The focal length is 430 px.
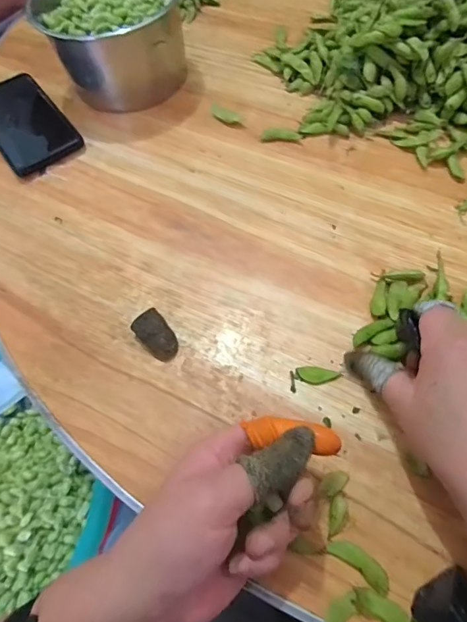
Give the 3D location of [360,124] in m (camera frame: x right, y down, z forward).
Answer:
(0.127, -0.186, 0.424)

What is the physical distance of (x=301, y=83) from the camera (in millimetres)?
465

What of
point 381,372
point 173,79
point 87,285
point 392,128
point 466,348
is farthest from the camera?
point 173,79

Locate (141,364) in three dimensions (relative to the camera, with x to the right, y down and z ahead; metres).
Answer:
(-0.070, 0.041, 0.336)

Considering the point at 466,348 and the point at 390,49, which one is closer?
the point at 466,348

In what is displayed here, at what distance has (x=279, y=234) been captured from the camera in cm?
38.0

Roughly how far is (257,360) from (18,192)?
30.3 centimetres

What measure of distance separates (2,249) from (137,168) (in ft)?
0.489

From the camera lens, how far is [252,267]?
36.9 cm

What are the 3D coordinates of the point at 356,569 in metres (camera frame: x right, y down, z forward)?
(0.073, 0.153, 0.257)

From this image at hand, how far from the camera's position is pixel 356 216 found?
38.1 centimetres

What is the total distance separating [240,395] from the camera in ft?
1.040

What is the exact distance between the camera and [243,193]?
408 millimetres

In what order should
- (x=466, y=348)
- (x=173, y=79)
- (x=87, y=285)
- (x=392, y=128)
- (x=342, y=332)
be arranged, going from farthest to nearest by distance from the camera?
(x=173, y=79)
(x=392, y=128)
(x=87, y=285)
(x=342, y=332)
(x=466, y=348)

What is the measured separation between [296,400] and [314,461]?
0.043 m

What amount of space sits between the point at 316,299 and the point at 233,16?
1.466 ft

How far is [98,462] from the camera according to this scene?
301mm

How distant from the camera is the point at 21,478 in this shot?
1.667ft

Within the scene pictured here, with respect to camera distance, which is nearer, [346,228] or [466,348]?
[466,348]

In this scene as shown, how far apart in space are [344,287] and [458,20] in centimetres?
28.0

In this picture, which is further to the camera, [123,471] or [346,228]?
[346,228]

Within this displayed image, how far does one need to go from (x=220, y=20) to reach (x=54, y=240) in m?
0.389

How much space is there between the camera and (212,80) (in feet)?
1.609
